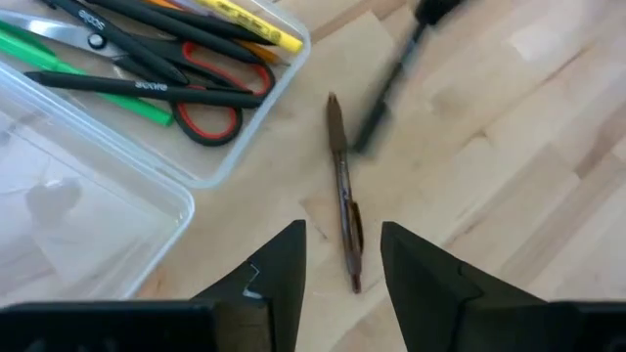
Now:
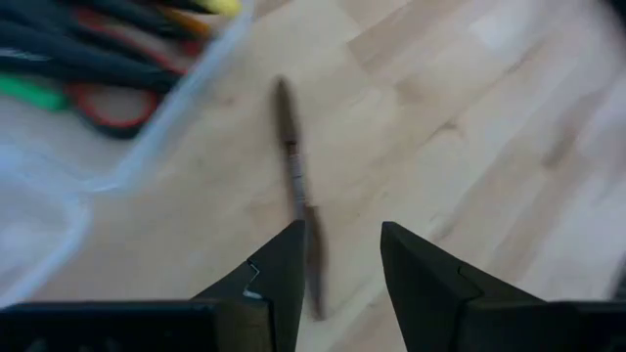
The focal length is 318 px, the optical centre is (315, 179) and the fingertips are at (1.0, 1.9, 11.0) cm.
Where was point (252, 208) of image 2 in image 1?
[308, 203]
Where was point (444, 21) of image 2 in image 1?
[482, 35]
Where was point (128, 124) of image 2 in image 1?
[219, 136]
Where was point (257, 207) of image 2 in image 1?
[312, 203]
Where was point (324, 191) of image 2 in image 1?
[367, 190]
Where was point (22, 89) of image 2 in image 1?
[143, 109]
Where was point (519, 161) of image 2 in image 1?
[549, 167]
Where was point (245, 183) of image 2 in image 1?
[303, 182]
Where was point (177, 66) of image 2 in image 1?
[253, 88]
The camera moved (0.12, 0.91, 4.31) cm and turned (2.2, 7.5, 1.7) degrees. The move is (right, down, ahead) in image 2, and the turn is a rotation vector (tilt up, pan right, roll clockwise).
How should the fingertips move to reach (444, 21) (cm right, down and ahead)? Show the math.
In image 1: (482, 35)
Lens distortion: small
Without the rotation = (482, 35) rotated by (-2.2, -7.5, -1.7) degrees = (426, 53)
Shift in y = 53 − 21 = 32 px
Pixels from centre = 53 − 179 = -126 px
Depth = (focal length × move down − pixels from centre × move ahead) ÷ shift = (318 × 0.91 − (-126) × 4.31) ÷ 32 = (289.38 − (-543.06)) ÷ 32 = 832.44 ÷ 32 = 26.0 cm
Right of the camera ≈ 10.7 cm
Down from the camera ≈ -13.1 cm
From the fingertips = (right, down, depth) − fingertips = (10.7, -13.1, 26.0) − (1.0, 1.9, 11.0) = (9.7, -15.0, 15.0) cm
Between the fingers? no
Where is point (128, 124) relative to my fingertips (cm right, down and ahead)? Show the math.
In image 1: (219, 136)
Lens distortion: small
Without the rotation = (219, 136) rotated by (-2.2, -7.5, -1.7) degrees = (171, 150)
Shift in x = 171 − 128 = 43 px
Pixels from centre = 171 − 315 = -144 px
Depth = (focal length × move right − pixels from centre × move ahead) ÷ shift = (318 × 0.12 − (-144) × 4.31) ÷ 43 = (38.16 − (-620.64)) ÷ 43 = 658.8 ÷ 43 = 15.3 cm
Right of the camera = (x − centre x) × depth ÷ focal length = (128 − 315) × 15.3 ÷ 318 = -9.0 cm
Down from the camera = (y − centre y) × depth ÷ focal length = (124 − 179) × 15.3 ÷ 318 = -2.6 cm
From the fingertips = (right, down, depth) − fingertips = (-9.0, -2.6, 15.3) − (1.0, 1.9, 11.0) = (-10.0, -4.5, 4.3) cm
Between the fingers? no
